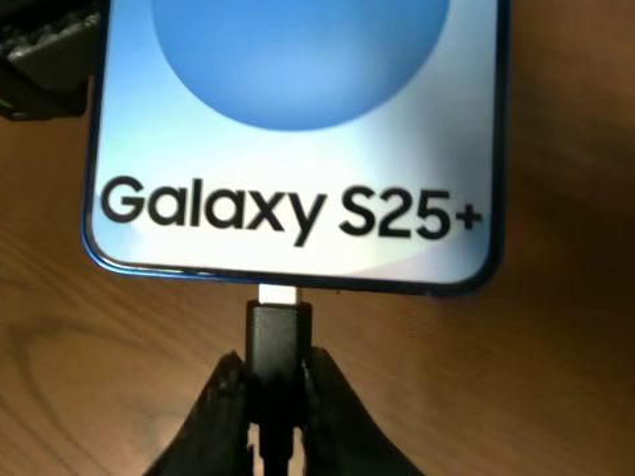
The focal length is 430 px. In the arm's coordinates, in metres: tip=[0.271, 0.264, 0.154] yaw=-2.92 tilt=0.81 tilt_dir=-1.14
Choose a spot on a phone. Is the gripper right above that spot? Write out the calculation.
Phone: at (296, 138)
Going straight down, the gripper lands at: (324, 396)
Error right in the picture ≈ 0.014 m (measured parallel to the ground, though from here the point appears left of the landing spot)
Error up in the picture ≈ 0.042 m
Picture right, in the arm's axes = (cos(yaw), sin(yaw)) = (cos(-2.92), sin(-2.92)) = (-0.976, -0.220)
Picture up, in the arm's axes = (-sin(yaw), cos(yaw)) = (0.220, -0.976)
Move = error right × picture right + error up × picture up = 0.014 × (-0.976, -0.220) + 0.042 × (0.220, -0.976) = (-0.004, -0.044) m
Target = tip + move = (0.271, 0.264) + (-0.004, -0.044) = (0.267, 0.220) m
Distance to move = √((-0.004)² + (-0.044)²) = 0.044 m
Lined up (within 0.02 m)? 0.044 ≥ 0.02, so no
